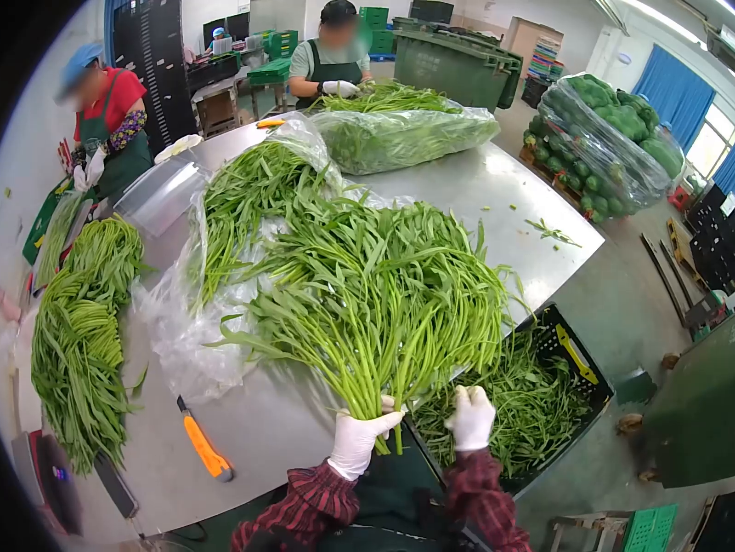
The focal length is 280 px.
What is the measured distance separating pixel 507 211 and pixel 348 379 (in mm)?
708

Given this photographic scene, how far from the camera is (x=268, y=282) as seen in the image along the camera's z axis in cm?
60.1

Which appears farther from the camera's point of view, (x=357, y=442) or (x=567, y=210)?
(x=567, y=210)

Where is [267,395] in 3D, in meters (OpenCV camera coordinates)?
(-0.191, 0.214, 0.463)

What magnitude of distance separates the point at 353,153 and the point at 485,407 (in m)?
0.732

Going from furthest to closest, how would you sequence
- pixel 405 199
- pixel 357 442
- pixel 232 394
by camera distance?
pixel 405 199 > pixel 232 394 > pixel 357 442

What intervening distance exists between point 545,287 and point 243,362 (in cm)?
73.3

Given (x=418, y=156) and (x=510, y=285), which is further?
(x=418, y=156)

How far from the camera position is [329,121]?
30.99 inches

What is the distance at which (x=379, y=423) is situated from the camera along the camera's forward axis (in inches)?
13.42

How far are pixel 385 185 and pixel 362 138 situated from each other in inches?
7.33

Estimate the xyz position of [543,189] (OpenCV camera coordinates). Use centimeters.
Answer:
(66.7, -34.8, 89.8)

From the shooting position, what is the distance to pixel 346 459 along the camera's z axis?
0.307 metres

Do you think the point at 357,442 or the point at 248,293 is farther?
the point at 248,293

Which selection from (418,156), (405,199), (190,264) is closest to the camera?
(190,264)

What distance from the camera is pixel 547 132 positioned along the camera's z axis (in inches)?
82.07

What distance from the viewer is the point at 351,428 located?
0.335 meters

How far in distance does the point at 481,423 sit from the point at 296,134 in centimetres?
92.1

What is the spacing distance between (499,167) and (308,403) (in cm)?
101.6

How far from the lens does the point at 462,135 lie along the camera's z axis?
2.765 ft

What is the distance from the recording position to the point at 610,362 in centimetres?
134.9

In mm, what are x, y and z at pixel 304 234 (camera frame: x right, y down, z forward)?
(-144, -93, 624)

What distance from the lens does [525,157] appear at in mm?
2494
